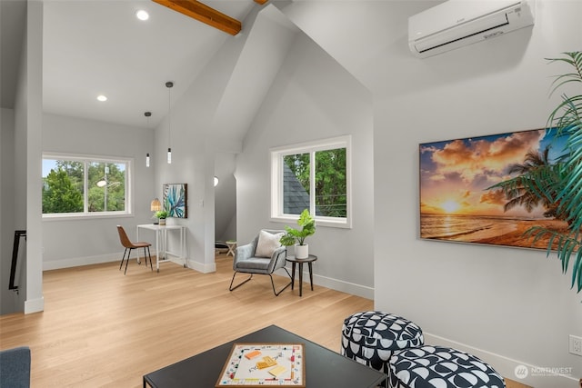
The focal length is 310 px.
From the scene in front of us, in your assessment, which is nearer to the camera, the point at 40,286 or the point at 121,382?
the point at 121,382

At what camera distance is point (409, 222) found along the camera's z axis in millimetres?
2799

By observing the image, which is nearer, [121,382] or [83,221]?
[121,382]

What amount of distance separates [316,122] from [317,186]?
98cm

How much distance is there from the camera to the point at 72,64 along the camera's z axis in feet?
15.1

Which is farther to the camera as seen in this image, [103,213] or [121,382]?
[103,213]

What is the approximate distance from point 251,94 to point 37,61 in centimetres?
275

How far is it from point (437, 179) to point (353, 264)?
1.97 meters

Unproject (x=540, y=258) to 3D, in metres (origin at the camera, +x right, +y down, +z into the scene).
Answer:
(1.71, 0.44, 2.14)

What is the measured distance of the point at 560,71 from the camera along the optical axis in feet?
6.75

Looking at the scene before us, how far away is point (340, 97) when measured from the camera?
13.9 ft

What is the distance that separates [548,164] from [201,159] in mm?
4715

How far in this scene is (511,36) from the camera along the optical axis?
7.31 ft

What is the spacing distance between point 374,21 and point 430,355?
8.79 ft

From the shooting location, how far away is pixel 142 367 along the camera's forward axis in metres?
2.49

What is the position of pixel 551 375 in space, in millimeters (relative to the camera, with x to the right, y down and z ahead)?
(1767, 1233, 2119)

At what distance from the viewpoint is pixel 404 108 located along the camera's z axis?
2816mm

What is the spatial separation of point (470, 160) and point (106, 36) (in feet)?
15.5

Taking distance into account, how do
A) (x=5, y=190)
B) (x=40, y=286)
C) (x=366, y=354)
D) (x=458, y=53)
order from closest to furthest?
(x=366, y=354) → (x=458, y=53) → (x=40, y=286) → (x=5, y=190)

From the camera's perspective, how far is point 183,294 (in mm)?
4266

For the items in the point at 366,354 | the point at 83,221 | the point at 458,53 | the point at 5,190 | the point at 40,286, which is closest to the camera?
the point at 366,354

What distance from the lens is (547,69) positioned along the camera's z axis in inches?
83.0

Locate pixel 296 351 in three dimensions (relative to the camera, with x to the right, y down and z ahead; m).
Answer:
(0.03, 0.87, 1.73)
